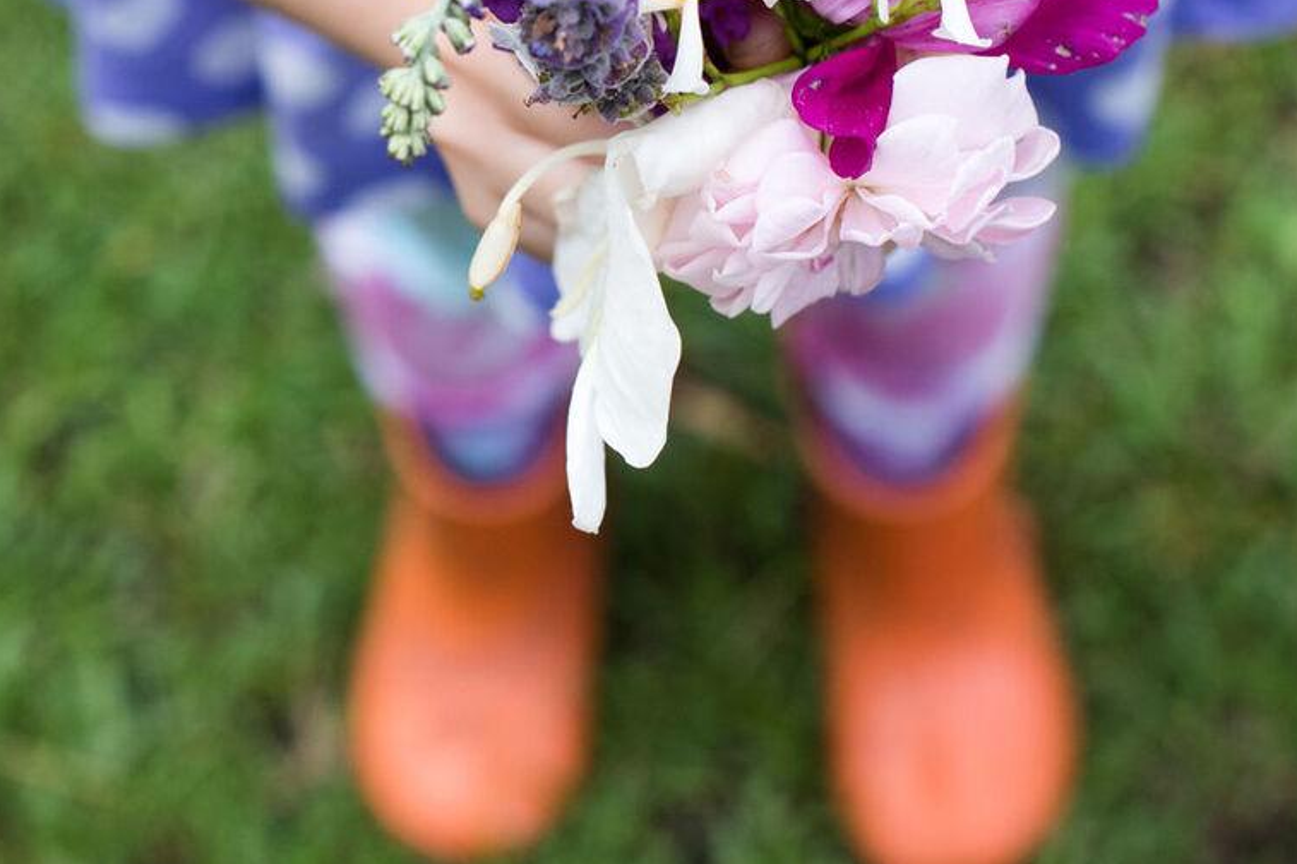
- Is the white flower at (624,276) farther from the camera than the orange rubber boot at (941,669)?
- No
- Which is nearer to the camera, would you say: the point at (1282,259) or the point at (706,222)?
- The point at (706,222)
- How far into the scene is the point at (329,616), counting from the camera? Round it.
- Approx. 125 cm
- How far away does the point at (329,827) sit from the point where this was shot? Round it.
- Approx. 119 cm
